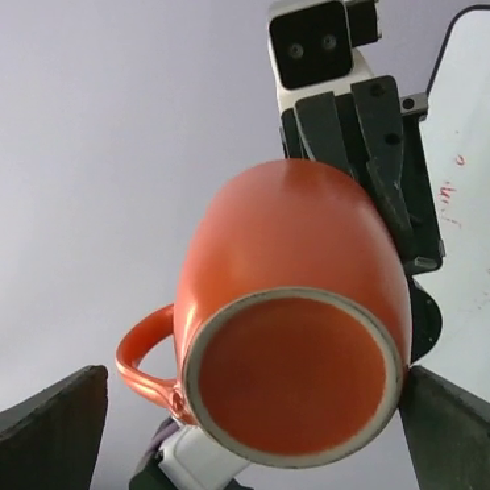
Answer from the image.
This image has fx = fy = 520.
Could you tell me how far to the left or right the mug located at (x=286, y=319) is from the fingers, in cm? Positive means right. 0.9
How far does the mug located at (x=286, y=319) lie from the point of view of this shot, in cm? 12.4
